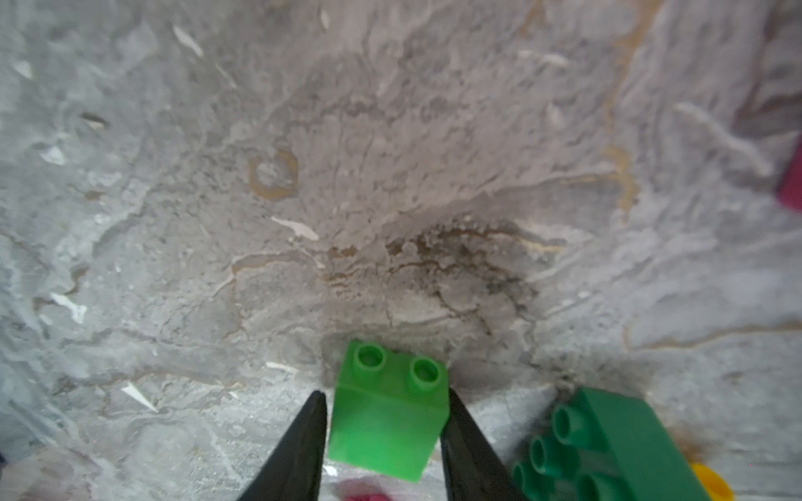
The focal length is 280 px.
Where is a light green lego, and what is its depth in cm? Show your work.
Location: (387, 416)
Edge pixels: (334, 397), (444, 425)
Apparent span = sqrt((444 - 334)^2 + (425 - 397)^2) = 114 px
Actual span ≈ 3.1 cm
Distance = focal length * actual span / apparent span = 280 * 3.1 / 114 = 7.6 cm
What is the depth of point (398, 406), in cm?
7.6
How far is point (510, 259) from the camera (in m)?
0.07
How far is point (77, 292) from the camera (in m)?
0.10
